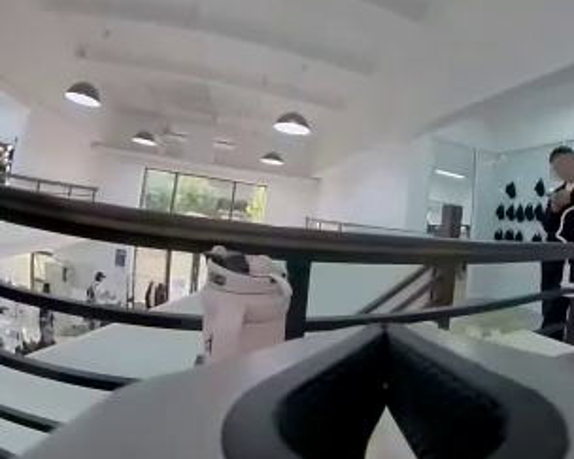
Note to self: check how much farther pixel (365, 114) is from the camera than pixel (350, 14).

1.50 metres

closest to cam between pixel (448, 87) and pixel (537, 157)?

pixel (448, 87)

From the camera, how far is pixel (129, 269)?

8.06 metres

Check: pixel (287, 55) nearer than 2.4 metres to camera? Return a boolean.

false

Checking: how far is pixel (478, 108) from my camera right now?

2.07 metres

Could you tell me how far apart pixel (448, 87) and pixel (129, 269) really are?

8.65 metres

